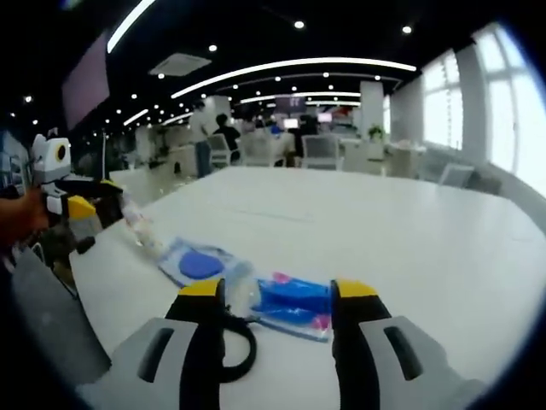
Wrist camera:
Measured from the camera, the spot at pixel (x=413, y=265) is 297 mm away.
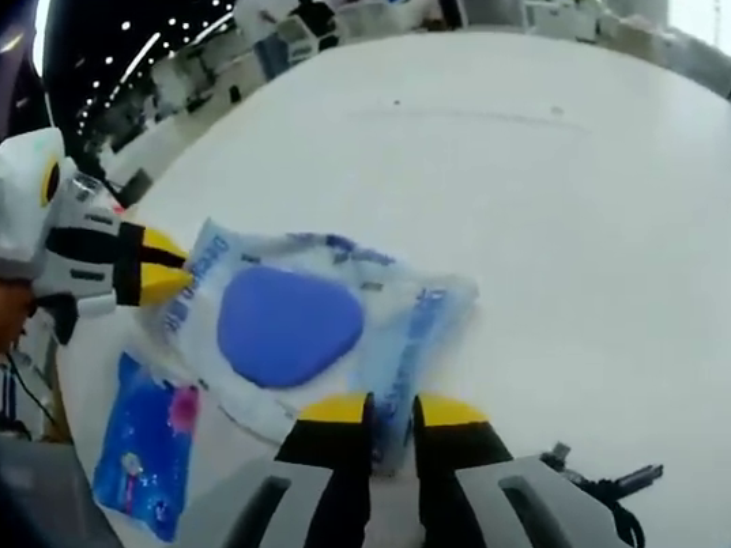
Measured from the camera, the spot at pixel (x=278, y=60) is 2503 mm away.
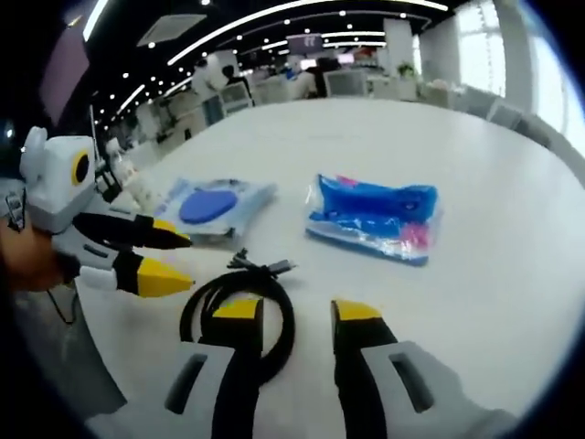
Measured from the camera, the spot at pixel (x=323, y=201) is 209 mm away.
